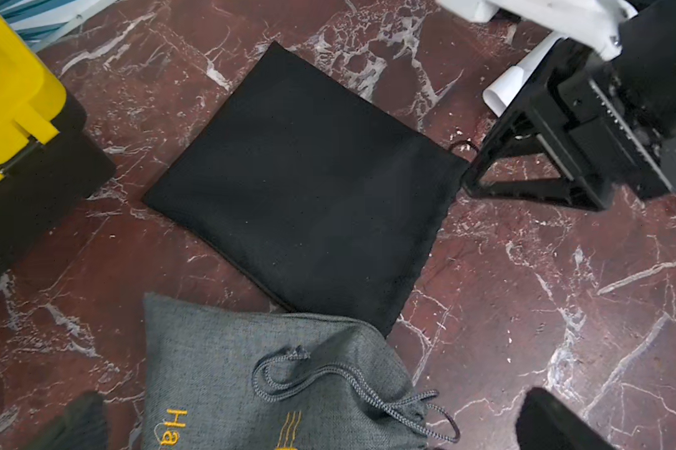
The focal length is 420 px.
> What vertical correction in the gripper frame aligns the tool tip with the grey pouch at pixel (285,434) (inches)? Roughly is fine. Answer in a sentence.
In gripper coordinates, the vertical correction needed to align with the grey pouch at pixel (285,434) is 7 inches down.
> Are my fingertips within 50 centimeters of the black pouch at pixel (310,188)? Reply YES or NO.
YES
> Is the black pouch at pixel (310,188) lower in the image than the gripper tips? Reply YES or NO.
NO.
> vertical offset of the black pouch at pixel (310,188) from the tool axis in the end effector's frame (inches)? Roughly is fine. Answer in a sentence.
The up/down offset of the black pouch at pixel (310,188) from the tool axis, in the end effector's frame, is 4 inches down.
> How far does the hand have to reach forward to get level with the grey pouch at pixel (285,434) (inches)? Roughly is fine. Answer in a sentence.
The forward distance from the fingertips along the approach axis to the grey pouch at pixel (285,434) is 4 inches.
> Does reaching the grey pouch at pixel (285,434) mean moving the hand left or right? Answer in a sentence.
The lateral correction needed for the grey pouch at pixel (285,434) is to the left.
